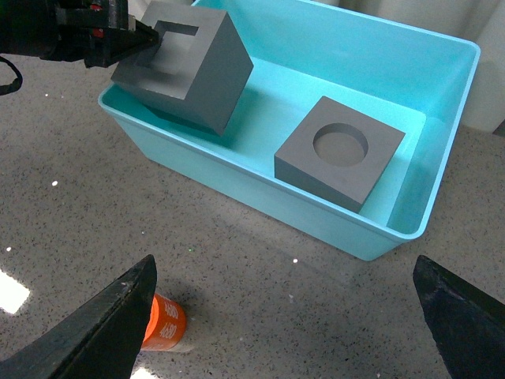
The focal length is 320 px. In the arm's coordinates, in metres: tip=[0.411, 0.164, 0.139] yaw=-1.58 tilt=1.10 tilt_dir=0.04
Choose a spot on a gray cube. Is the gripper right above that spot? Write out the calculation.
Gray cube: at (335, 155)
Spot straight below the gripper: (279, 349)
Error right in the picture ≈ 0.058 m
Error up in the picture ≈ 0.158 m
Picture right, in the arm's axes = (cos(yaw), sin(yaw)) = (cos(-1.58), sin(-1.58)) = (-0.009, -1.000)
Picture up, in the arm's axes = (-sin(yaw), cos(yaw)) = (1.000, -0.009)
Move = error right × picture right + error up × picture up = 0.058 × (-0.009, -1.000) + 0.158 × (1.000, -0.009) = (0.157, -0.059) m
New position = tip + move = (0.411, 0.164) + (0.157, -0.059) = (0.568, 0.105) m
Length of the move = √(0.157² + (-0.059)²) = 0.168 m
Lined up (within 0.02 m)? 0.168 ≥ 0.02, so no
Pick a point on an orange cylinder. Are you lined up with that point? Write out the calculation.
Orange cylinder: at (166, 329)
Spot straight below the gripper: (279, 349)
Error right in the picture ≈ -0.090 m
Error up in the picture ≈ 0.007 m
Picture right, in the arm's axes = (cos(yaw), sin(yaw)) = (cos(-1.58), sin(-1.58)) = (-0.009, -1.000)
Picture up, in the arm's axes = (-sin(yaw), cos(yaw)) = (1.000, -0.009)
Move = error right × picture right + error up × picture up = -0.090 × (-0.009, -1.000) + 0.007 × (1.000, -0.009) = (0.008, 0.090) m
New position = tip + move = (0.411, 0.164) + (0.008, 0.090) = (0.419, 0.254) m
Length of the move = √(0.008² + 0.090²) = 0.090 m
Lined up (within 0.02 m)? 0.090 ≥ 0.02, so no
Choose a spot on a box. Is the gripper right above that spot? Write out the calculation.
Box: at (312, 50)
Spot straight below the gripper: (279, 349)
Error right in the picture ≈ 0.054 m
Error up in the picture ≈ 0.348 m
Picture right, in the arm's axes = (cos(yaw), sin(yaw)) = (cos(-1.58), sin(-1.58)) = (-0.009, -1.000)
Picture up, in the arm's axes = (-sin(yaw), cos(yaw)) = (1.000, -0.009)
Move = error right × picture right + error up × picture up = 0.054 × (-0.009, -1.000) + 0.348 × (1.000, -0.009) = (0.348, -0.057) m
New position = tip + move = (0.411, 0.164) + (0.348, -0.057) = (0.759, 0.107) m
Length of the move = √(0.348² + (-0.057)²) = 0.353 m
Lined up (within 0.02 m)? 0.353 ≥ 0.02, so no
